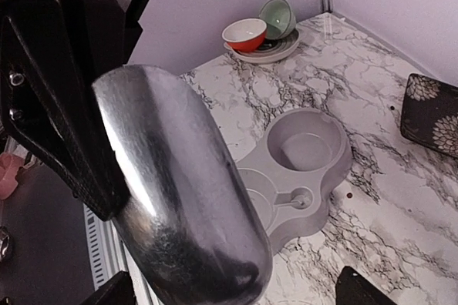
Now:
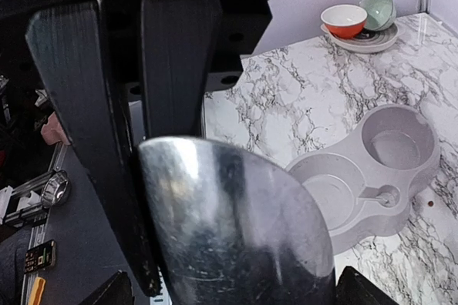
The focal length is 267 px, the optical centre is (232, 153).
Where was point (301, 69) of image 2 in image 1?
[208, 90]
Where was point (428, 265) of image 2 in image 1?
[358, 253]
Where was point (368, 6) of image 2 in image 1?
[268, 17]
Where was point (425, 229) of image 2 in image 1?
[348, 220]
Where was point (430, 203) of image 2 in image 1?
[349, 195]
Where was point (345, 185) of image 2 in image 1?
[260, 195]
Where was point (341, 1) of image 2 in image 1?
[241, 16]
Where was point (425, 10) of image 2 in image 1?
[327, 9]
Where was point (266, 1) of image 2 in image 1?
moved
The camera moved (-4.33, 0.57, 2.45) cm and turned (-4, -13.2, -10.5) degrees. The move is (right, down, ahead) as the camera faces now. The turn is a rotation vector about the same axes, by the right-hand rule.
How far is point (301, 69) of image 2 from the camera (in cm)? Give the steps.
Match in image 1: (208, 90)
Lens distortion: too large to triangulate
Estimated depth: about 58.7 cm
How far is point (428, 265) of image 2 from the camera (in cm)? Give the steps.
Match in image 1: (358, 253)
Lens distortion: too large to triangulate
Estimated depth: about 27.9 cm
